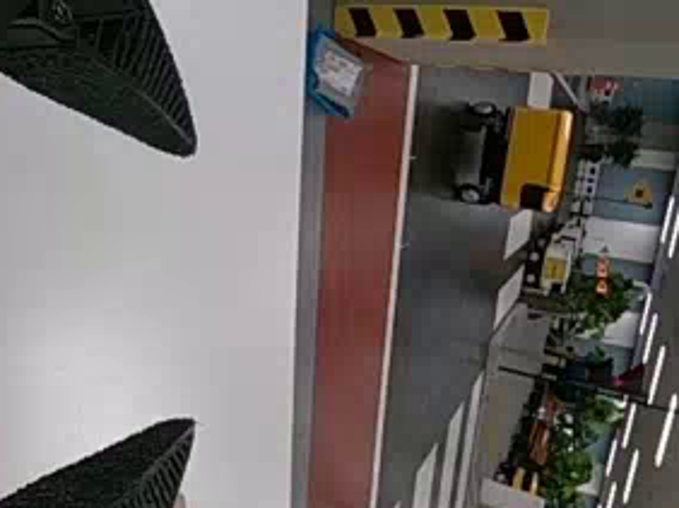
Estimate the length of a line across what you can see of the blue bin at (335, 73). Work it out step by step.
True size: about 24.4 cm
Opposite edges: (333, 113), (338, 43)
Size in the image = sqrt((338 - 333)^2 + (113 - 43)^2) = 70 px
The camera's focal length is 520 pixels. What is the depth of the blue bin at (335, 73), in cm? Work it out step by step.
Depth = focal length * true size / size in the image = 520 * 24.4 / 70 = 181.3 cm
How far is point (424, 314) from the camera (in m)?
4.008
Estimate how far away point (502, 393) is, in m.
8.282
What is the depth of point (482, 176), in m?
4.011
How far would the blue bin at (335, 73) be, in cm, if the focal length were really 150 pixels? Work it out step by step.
Depth = focal length * true size / size in the image = 150 * 24.4 / 70 = 52.3 cm
